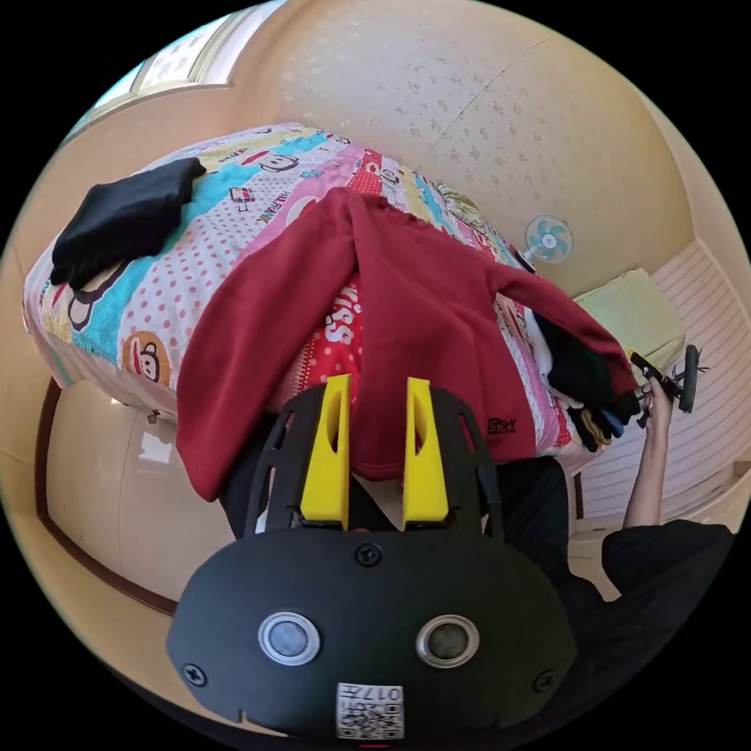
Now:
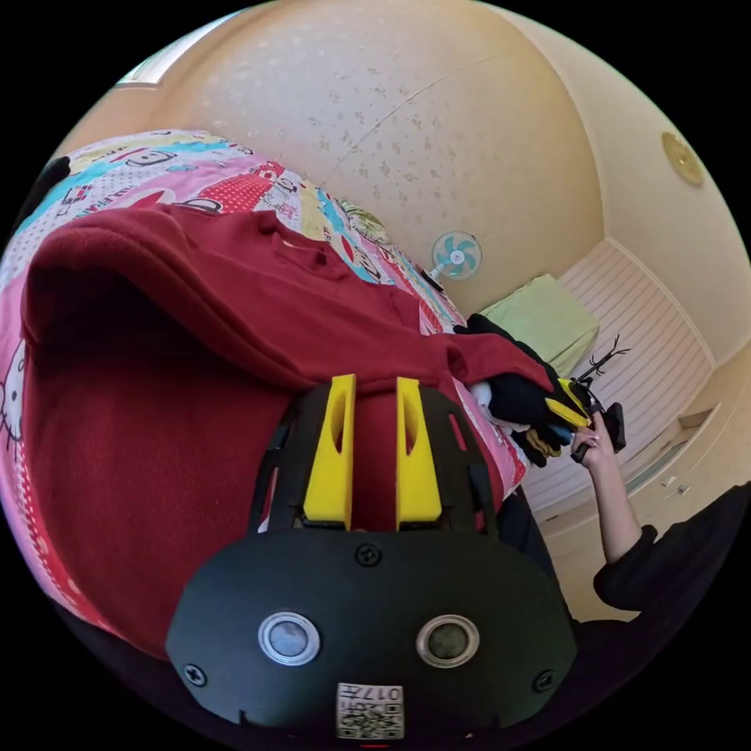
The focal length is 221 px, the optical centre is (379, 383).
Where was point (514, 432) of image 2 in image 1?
[570, 407]
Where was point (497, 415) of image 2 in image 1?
[556, 386]
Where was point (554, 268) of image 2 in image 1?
[647, 263]
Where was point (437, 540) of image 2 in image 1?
on the gripper
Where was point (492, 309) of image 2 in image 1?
[585, 297]
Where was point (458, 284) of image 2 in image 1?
[550, 268]
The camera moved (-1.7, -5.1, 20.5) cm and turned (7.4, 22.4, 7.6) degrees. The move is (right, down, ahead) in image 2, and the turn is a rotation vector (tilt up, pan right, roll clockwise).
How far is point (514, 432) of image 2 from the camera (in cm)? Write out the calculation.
Match in image 1: (570, 407)
Lens distortion: too large to triangulate
Depth by eye ≈ 64.8 cm
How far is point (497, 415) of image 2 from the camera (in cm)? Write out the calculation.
Match in image 1: (556, 386)
Lens distortion: too large to triangulate
Depth by eye ≈ 52.3 cm
